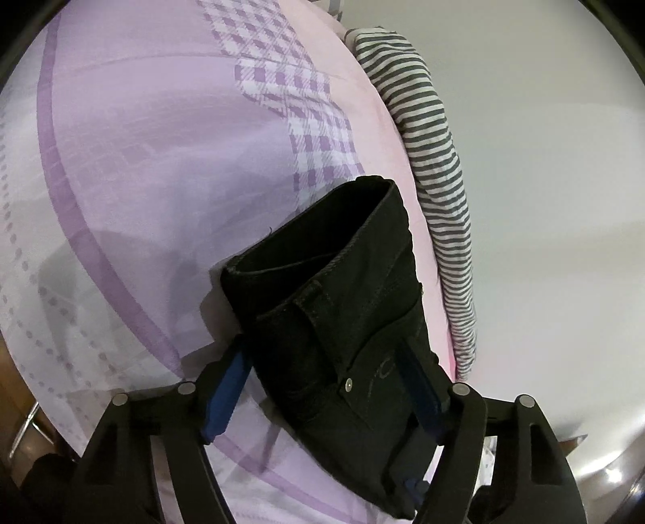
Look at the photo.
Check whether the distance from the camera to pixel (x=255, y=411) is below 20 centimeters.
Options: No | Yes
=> Yes
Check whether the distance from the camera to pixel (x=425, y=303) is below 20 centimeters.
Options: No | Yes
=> No
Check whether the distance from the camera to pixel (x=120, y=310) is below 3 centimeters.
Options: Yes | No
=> No
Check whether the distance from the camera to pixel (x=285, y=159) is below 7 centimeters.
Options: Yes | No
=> No
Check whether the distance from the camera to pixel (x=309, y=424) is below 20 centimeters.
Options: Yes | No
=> Yes
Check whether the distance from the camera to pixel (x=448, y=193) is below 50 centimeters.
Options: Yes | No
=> Yes
